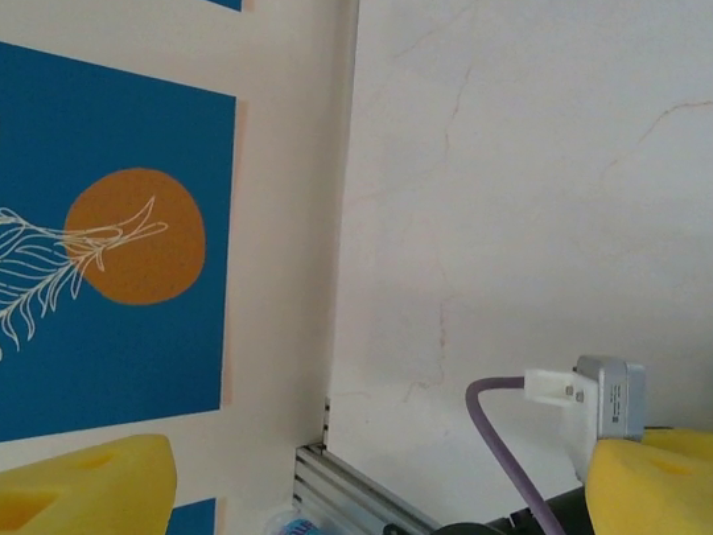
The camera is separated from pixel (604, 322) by 40.8 cm.
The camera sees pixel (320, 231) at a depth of 76.9 cm.
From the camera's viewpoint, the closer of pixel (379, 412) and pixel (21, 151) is pixel (21, 151).
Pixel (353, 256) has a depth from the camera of 68.0 cm.
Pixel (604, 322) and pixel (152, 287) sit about 49.6 cm from each other.
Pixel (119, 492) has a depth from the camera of 7.6 cm.
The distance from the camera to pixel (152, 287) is 62.9 cm.
